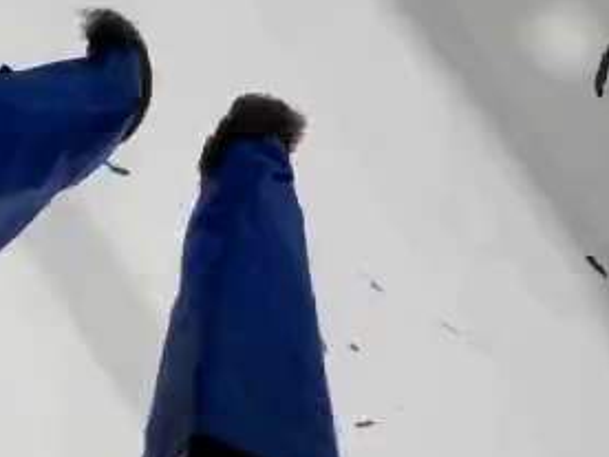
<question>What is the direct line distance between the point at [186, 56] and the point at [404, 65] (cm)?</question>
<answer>around 5.0 cm</answer>
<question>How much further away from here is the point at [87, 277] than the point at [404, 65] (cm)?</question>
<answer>around 6.5 cm</answer>
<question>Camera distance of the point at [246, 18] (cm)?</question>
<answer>around 22.6 cm</answer>
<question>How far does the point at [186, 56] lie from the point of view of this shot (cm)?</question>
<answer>around 23.7 cm</answer>
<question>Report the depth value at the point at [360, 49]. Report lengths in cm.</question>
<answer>around 22.0 cm</answer>
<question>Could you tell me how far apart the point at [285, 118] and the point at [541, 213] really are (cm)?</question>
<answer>around 5.7 cm</answer>
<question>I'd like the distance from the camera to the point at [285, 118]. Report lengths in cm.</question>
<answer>around 23.5 cm</answer>
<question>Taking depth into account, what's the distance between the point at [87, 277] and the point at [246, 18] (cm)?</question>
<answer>around 9.2 cm</answer>
